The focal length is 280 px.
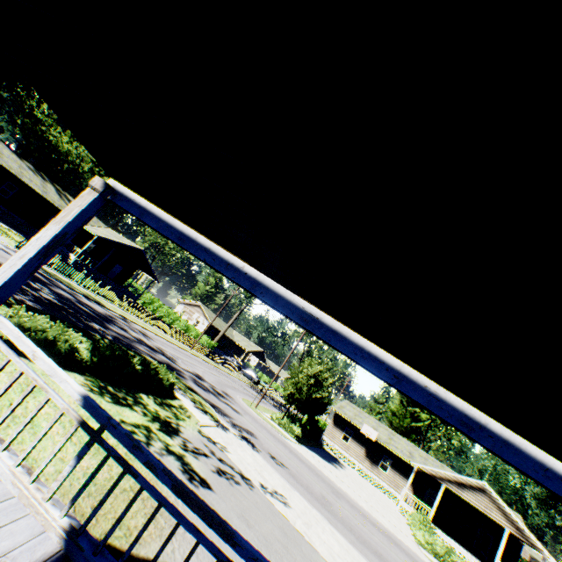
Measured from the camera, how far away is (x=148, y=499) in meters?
5.81

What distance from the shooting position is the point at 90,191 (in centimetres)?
428

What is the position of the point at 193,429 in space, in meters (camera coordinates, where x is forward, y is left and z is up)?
(11.06, 3.44, -5.86)

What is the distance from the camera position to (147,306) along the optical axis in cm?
4809

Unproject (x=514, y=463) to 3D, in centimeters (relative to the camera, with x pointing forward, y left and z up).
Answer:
(293, -243, -190)

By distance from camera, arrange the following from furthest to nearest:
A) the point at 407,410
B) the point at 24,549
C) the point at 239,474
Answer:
the point at 407,410 > the point at 239,474 > the point at 24,549

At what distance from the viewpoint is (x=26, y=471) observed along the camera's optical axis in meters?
3.18

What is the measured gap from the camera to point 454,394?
3162 mm

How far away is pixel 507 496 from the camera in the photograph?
60969 millimetres

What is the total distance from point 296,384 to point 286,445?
21.9 ft

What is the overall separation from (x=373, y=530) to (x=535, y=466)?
55.1 ft

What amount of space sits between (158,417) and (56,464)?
5.08 metres

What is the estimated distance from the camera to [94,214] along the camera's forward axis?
14.3 feet

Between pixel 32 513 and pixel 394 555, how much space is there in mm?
17138

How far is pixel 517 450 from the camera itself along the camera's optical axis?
2.97m

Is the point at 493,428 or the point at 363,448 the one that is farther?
the point at 363,448

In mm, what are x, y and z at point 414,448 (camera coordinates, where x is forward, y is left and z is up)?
(35469, -16792, -21115)

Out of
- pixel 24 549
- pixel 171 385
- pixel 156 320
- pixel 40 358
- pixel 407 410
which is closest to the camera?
pixel 24 549

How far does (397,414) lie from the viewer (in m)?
44.3

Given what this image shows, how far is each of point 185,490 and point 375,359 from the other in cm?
249

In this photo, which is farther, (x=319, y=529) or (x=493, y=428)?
(x=319, y=529)

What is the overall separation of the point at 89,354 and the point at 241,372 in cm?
4940

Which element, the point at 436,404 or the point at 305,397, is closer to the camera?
the point at 436,404
